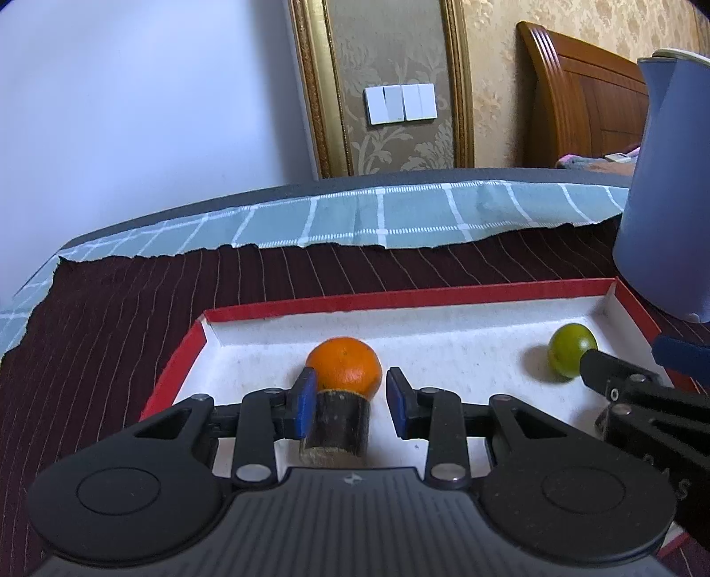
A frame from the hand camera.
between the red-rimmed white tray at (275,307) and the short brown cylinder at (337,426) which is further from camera red-rimmed white tray
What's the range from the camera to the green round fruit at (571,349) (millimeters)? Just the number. 163
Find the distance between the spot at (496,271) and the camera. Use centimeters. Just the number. 27.7
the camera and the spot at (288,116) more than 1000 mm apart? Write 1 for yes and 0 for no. 0
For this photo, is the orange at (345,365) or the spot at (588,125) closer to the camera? orange at (345,365)
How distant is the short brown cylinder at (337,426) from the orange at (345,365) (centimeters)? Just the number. 3.7
